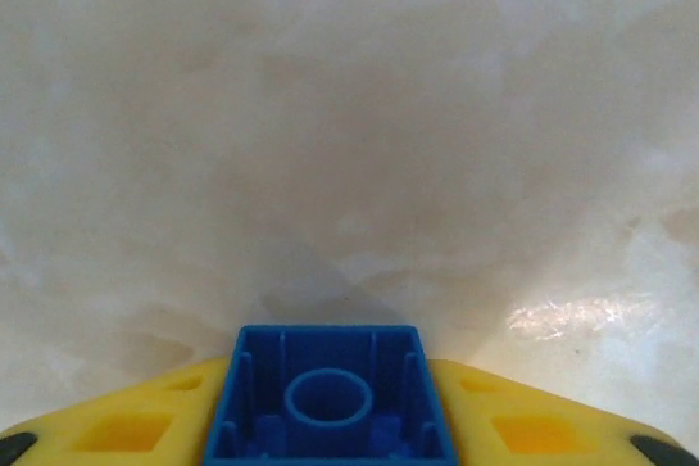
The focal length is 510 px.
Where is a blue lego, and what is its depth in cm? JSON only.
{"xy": [298, 387], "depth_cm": 8.0}
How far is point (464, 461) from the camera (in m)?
0.06
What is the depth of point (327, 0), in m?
0.07
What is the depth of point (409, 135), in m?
0.08
